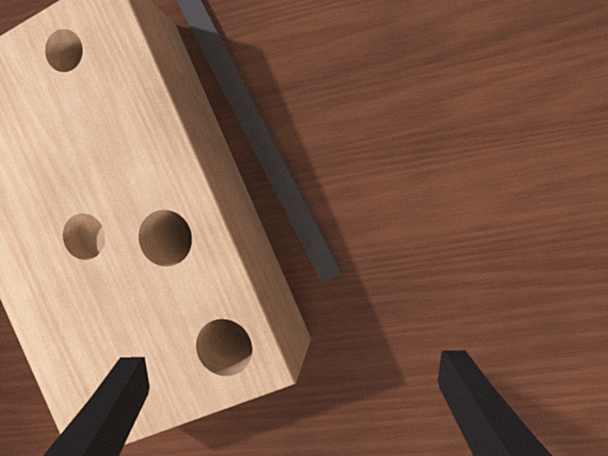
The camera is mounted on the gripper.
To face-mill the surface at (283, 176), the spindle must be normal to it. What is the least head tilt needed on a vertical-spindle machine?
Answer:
0°
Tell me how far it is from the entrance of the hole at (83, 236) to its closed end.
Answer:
0.8 cm
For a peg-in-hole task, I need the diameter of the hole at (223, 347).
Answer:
2.1 cm
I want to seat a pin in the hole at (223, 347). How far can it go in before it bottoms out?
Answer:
3.7 cm
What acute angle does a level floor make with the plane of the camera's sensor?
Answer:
9°
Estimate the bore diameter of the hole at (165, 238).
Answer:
2.0 cm
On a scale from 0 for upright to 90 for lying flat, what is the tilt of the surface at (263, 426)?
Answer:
90°
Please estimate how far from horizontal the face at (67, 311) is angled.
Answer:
0°
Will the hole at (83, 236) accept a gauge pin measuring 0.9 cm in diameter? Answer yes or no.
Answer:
yes
